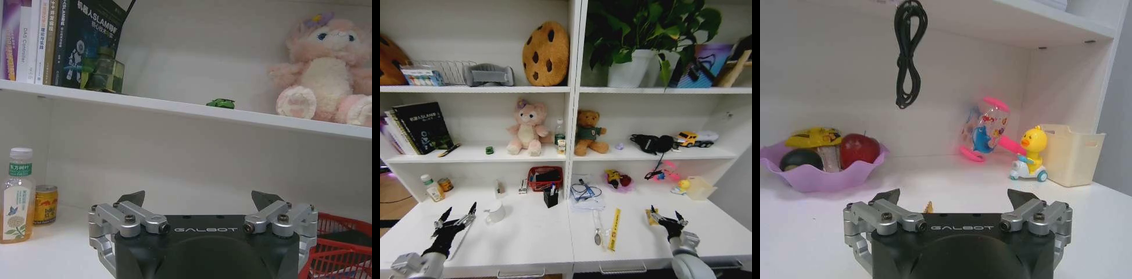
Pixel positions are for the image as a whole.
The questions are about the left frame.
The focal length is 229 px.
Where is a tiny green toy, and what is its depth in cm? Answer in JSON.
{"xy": [220, 103], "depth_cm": 45.2}
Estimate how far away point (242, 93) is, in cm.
62.6
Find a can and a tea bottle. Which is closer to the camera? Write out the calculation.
Can: pixel (46, 204), depth ≈ 56.7 cm
Tea bottle: pixel (15, 194), depth ≈ 47.6 cm
Compare the depths: 47.6 < 56.7
Closer to the camera: tea bottle
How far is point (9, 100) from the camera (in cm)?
55.4
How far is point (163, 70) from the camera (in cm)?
65.0
